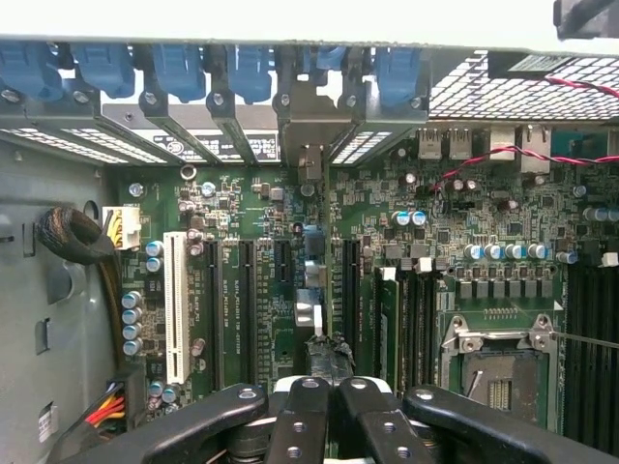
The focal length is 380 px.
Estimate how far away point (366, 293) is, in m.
0.23
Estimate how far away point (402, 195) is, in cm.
23.0
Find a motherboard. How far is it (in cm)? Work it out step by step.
Pixel: (435, 273)
Endpoints: (122, 273), (568, 288)
Span in the image = √((568 - 122)² + (288 - 273)²) = 446 px
True span ≈ 27.4 cm
Distance from the camera = focal length × true span / span in the image = 380 × 27.4 / 446 = 23.3 cm
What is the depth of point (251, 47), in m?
0.10
